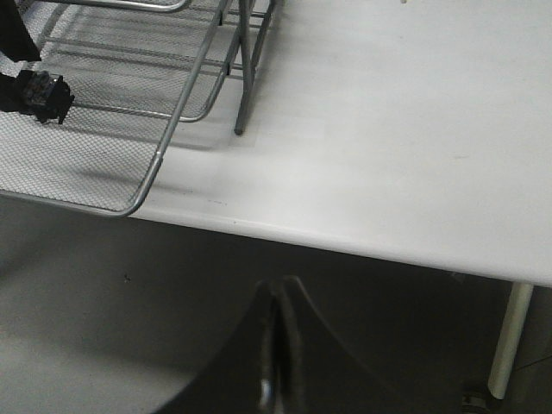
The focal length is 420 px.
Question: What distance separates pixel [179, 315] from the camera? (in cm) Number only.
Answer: 115.2

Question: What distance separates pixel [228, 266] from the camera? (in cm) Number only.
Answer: 121.0

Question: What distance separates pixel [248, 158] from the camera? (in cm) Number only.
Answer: 47.2

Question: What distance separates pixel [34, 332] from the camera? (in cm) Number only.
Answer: 114.4

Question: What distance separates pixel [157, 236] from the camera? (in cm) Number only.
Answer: 126.4

